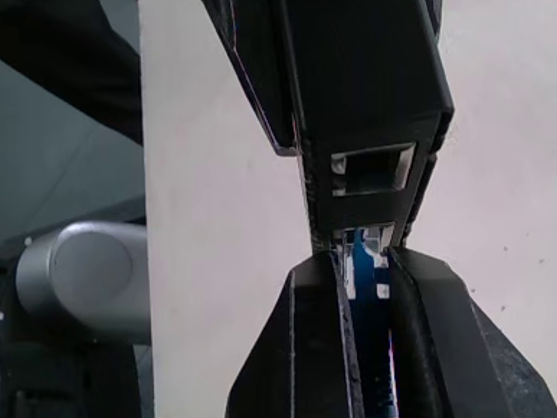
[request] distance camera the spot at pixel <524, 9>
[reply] 23.8 cm
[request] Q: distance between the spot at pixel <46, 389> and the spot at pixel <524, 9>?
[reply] 33.8 cm
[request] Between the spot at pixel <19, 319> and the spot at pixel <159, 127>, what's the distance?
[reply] 18.5 cm
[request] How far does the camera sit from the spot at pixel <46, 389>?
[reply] 35.4 cm
